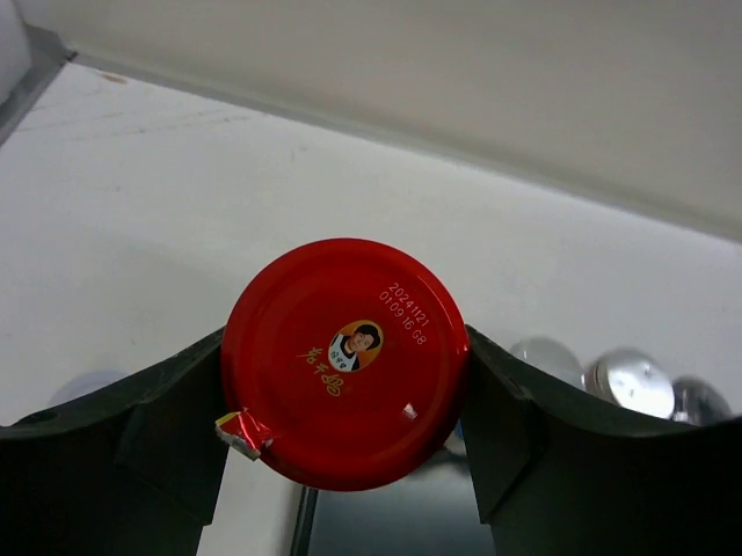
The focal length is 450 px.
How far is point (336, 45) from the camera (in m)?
0.54
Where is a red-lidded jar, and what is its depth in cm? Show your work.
Position in the image: (346, 344)
Edges: (344, 239), (344, 489)
Size in the image = 489 − 239 = 250 px
True size ≈ 6.5 cm
Depth = focal length × true size ÷ size in the image = 450 × 6.5 ÷ 250 = 11.7 cm
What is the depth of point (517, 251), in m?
0.57
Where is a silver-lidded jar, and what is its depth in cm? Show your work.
Position in the image: (627, 379)
Edges: (595, 365), (674, 396)
Size in the image = √((674 − 595)² + (396 − 365)²) = 85 px
True size ≈ 6.1 cm
Depth = focal length × true size ÷ size in the image = 450 × 6.1 ÷ 85 = 32.3 cm
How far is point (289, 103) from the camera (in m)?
0.61
